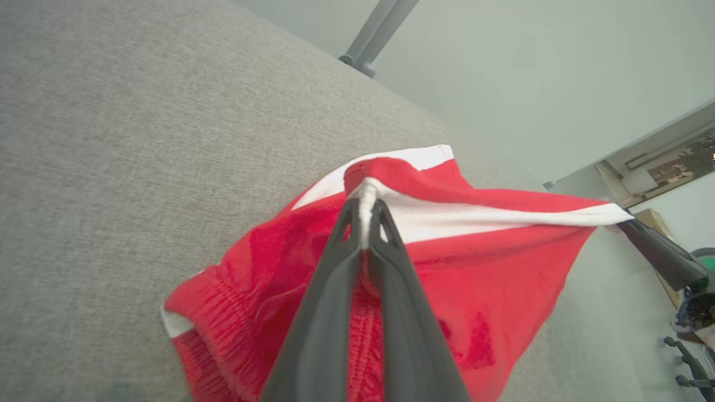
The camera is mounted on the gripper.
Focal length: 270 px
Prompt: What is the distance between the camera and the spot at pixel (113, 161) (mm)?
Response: 132 mm

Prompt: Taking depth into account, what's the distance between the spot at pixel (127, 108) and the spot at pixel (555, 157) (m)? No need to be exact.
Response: 1.25 m

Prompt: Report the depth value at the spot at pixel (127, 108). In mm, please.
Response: 148 mm

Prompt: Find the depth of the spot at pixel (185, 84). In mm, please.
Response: 178 mm

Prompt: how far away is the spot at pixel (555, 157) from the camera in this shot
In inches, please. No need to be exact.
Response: 40 in

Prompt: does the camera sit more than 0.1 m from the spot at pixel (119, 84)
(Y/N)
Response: Y

